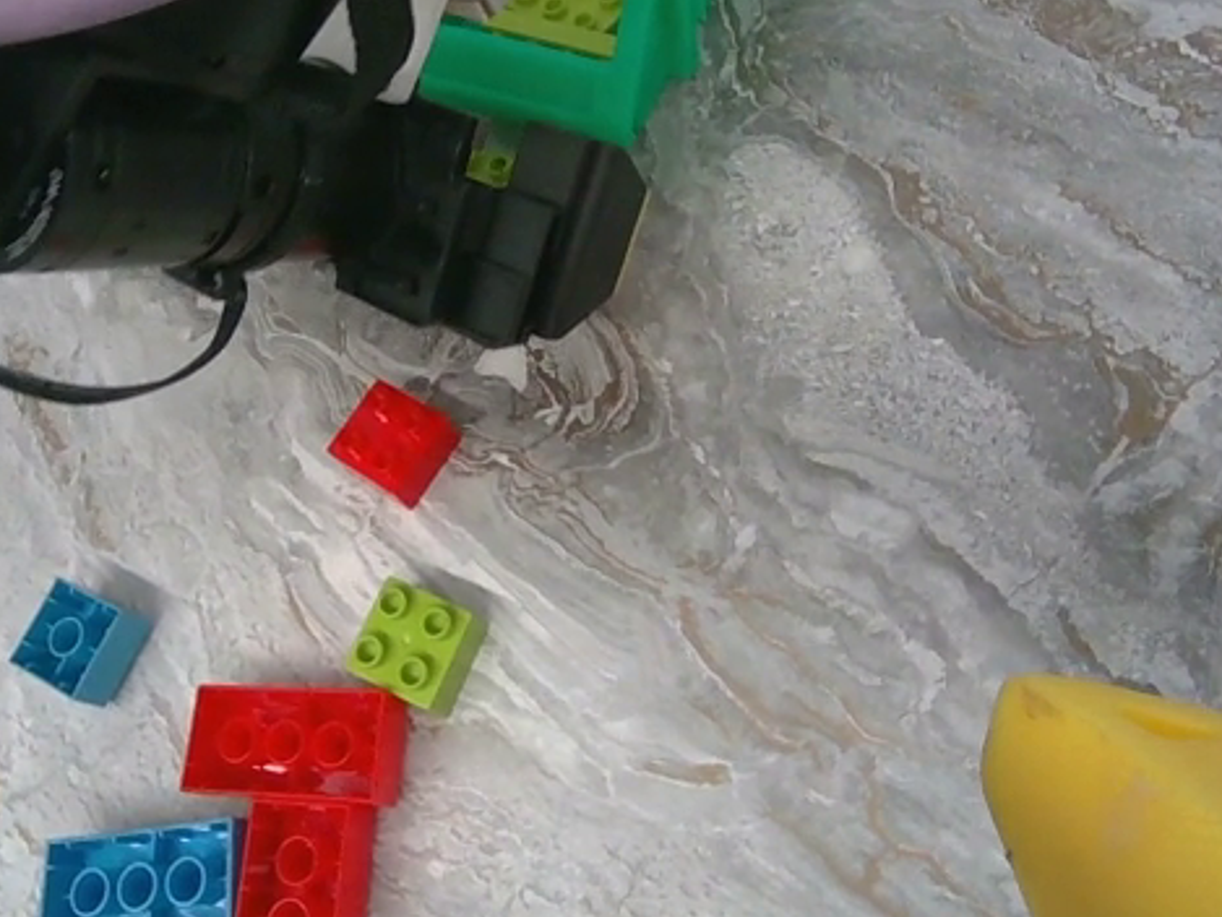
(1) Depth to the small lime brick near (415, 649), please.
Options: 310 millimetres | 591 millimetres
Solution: 310 millimetres
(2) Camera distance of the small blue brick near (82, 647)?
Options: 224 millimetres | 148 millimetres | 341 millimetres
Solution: 341 millimetres
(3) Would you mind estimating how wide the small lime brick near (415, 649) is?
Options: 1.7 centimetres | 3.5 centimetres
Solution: 3.5 centimetres
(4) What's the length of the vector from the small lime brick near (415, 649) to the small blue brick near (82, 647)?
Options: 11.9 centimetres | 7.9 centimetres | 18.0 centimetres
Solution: 11.9 centimetres
